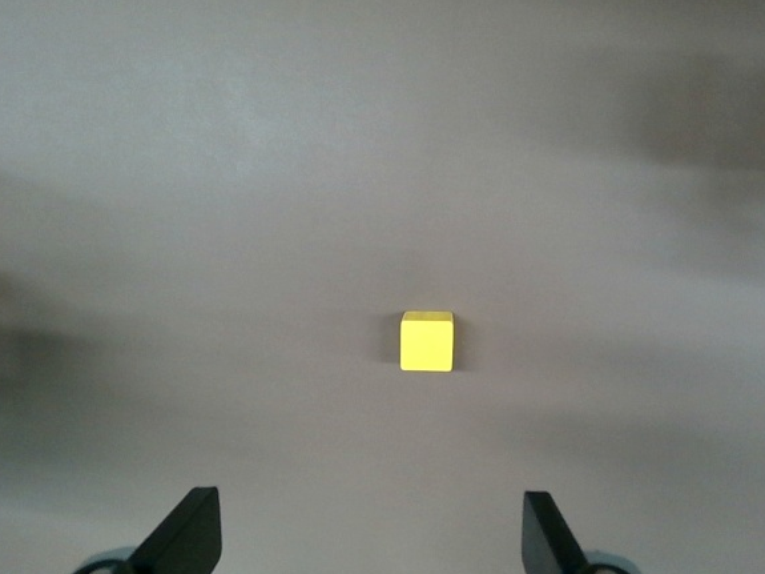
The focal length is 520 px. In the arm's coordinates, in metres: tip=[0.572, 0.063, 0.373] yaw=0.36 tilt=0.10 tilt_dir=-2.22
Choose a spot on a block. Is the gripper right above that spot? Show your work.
Block: pixel (426, 330)
Spot straight below the gripper: (425, 321)
Error right in the image ~ 0.001 m
Error up in the image ~ -0.009 m
Image right, in the arm's axes = (cos(yaw), sin(yaw)) = (cos(0.36), sin(0.36)) = (0.936, 0.352)
Image up, in the arm's axes = (-sin(yaw), cos(yaw)) = (-0.352, 0.936)
Move = error right * image right + error up * image up = 0.001 * (0.936, 0.352) + (-0.009) * (-0.352, 0.936) = (0.004, -0.008) m
New position = tip + move = (0.572, 0.063) + (0.004, -0.008) = (0.576, 0.055) m
Length of the move = sqrt(0.004**2 + (-0.008)**2) = 0.009 m
Lined up (within 0.02 m)? 0.009 < 0.02, so yes
